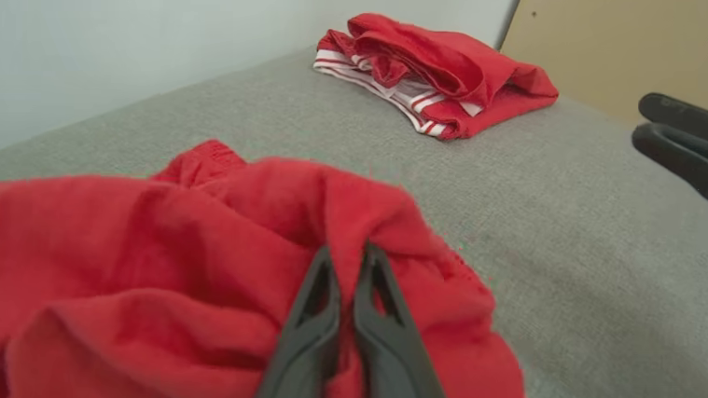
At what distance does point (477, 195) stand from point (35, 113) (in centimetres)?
41.2

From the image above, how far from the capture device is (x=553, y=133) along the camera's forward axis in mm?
497

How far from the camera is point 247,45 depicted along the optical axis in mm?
611

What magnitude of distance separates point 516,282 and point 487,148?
182 mm

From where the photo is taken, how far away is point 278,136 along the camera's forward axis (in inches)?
14.50

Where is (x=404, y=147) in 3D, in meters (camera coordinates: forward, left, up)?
(0.398, -0.043, 0.045)

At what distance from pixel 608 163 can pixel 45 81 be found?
0.55 m

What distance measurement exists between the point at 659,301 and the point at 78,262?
34.5 centimetres

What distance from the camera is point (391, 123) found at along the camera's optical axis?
0.43 meters

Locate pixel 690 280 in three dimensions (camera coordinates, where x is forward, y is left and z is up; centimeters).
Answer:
(33.5, -24.7, -6.0)

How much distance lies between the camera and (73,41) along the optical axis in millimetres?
419

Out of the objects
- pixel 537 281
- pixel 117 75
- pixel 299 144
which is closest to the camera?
pixel 537 281

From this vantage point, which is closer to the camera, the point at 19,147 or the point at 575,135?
the point at 19,147

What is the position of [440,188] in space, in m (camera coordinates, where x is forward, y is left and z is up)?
(0.355, -0.066, 0.008)

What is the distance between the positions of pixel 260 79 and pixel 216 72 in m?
0.15

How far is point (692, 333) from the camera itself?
0.29 m

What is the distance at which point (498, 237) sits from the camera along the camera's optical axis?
323mm

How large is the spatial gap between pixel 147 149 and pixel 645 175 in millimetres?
457

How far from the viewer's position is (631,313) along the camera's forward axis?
0.29 metres

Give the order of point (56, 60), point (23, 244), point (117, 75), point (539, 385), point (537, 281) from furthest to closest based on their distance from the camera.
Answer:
point (117, 75) > point (56, 60) > point (537, 281) > point (539, 385) > point (23, 244)

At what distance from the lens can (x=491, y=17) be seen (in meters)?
1.11

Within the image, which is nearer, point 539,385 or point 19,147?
point 539,385

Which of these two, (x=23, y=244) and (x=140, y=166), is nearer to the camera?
(x=23, y=244)
